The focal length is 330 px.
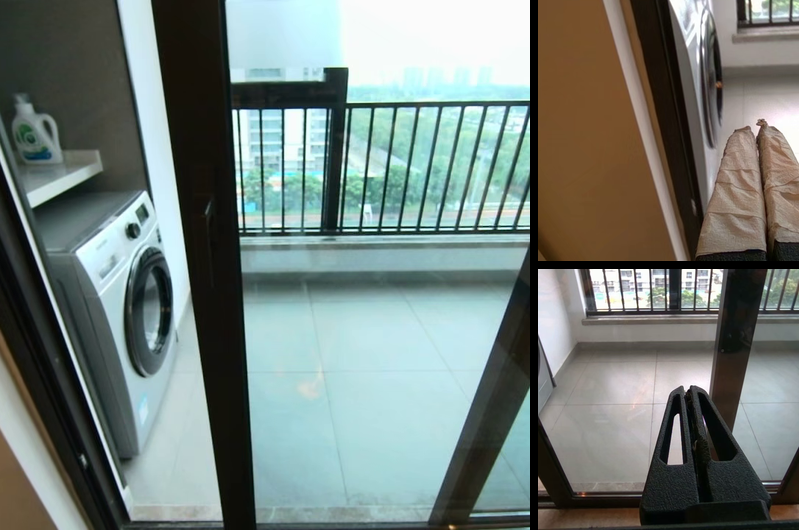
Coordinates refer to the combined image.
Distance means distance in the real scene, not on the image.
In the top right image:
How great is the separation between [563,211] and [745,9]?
1936mm

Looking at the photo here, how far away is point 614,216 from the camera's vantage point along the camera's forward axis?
733 millimetres

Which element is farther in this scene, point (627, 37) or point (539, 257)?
point (539, 257)

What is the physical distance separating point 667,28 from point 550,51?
0.179 meters

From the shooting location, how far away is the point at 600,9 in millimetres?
463

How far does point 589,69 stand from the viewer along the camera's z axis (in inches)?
20.61

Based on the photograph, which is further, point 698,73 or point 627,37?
point 698,73

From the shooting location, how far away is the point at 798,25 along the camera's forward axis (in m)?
2.196

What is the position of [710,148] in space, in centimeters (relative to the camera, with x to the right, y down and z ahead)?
(15.8, 6.8, 124.0)

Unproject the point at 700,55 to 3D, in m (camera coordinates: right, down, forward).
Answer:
(0.103, -0.235, 1.053)

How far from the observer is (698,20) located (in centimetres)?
107.2

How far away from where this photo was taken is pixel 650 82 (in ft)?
1.998

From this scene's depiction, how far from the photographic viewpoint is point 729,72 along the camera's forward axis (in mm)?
2350

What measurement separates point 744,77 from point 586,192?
1.803m

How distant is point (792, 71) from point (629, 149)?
194.1cm

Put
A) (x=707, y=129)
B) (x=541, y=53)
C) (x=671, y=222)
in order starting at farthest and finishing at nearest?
(x=707, y=129), (x=671, y=222), (x=541, y=53)

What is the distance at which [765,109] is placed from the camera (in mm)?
1966

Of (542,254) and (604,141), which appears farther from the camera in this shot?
(542,254)

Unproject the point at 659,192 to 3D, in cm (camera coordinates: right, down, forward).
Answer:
(-1.6, 12.6, 67.3)

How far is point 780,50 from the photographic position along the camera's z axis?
7.175 ft

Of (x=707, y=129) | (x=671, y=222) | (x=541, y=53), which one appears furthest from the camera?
(x=707, y=129)

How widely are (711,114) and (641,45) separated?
2.299 ft

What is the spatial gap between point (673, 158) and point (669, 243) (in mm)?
202
